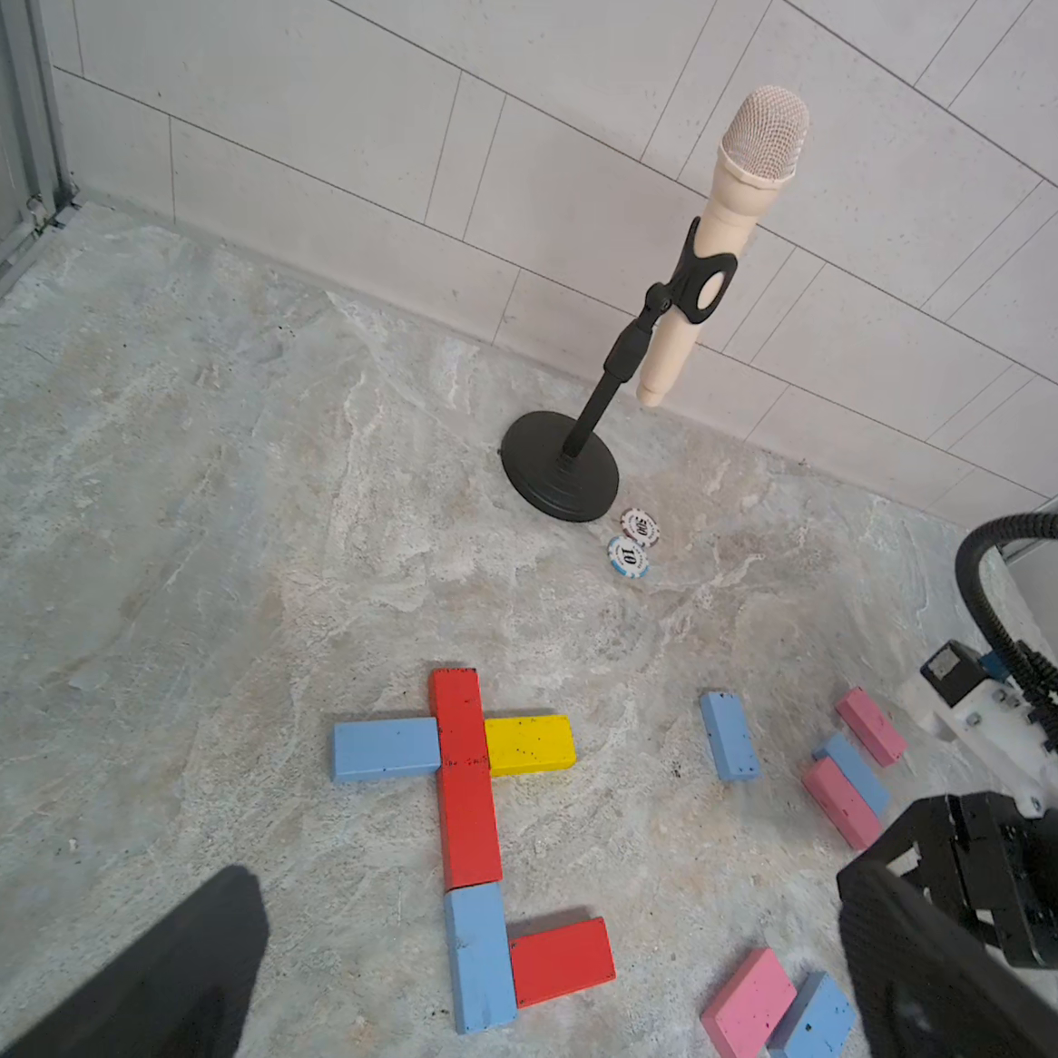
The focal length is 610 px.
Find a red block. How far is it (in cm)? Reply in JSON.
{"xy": [559, 961], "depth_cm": 32.8}
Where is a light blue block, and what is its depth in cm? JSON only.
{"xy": [722, 708], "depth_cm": 46.8}
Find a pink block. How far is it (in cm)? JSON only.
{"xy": [856, 708], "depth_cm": 52.7}
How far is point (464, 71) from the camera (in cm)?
47.9
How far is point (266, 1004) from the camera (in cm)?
28.0
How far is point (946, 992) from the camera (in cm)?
7.1
